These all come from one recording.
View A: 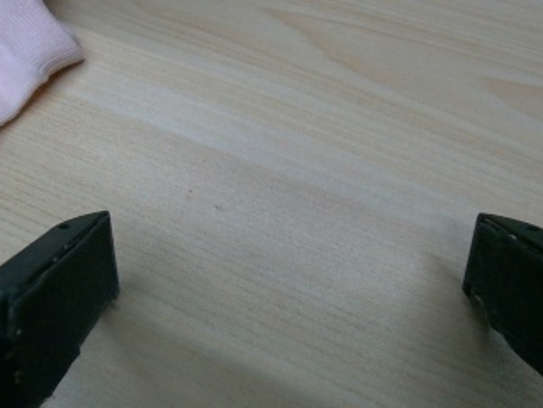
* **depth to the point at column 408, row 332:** 93 mm
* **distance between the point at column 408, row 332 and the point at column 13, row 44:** 164 mm
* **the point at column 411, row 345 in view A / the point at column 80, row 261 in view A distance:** 78 mm
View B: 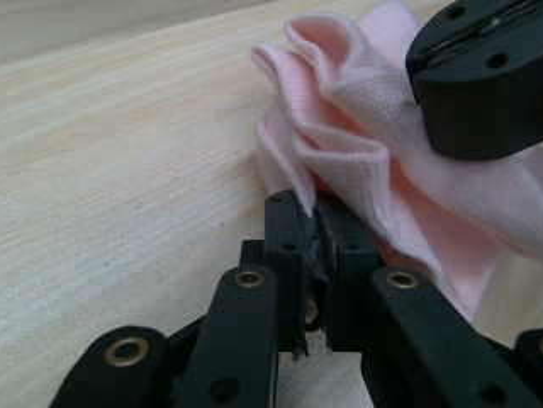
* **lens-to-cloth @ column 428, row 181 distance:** 69 mm
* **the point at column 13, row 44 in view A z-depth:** 132 mm
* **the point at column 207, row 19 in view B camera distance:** 164 mm
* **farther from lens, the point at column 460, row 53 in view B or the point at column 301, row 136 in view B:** The point at column 301, row 136 in view B
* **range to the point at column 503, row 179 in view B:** 68 mm
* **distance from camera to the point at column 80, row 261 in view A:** 68 mm
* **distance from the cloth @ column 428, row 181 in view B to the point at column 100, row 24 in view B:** 142 mm
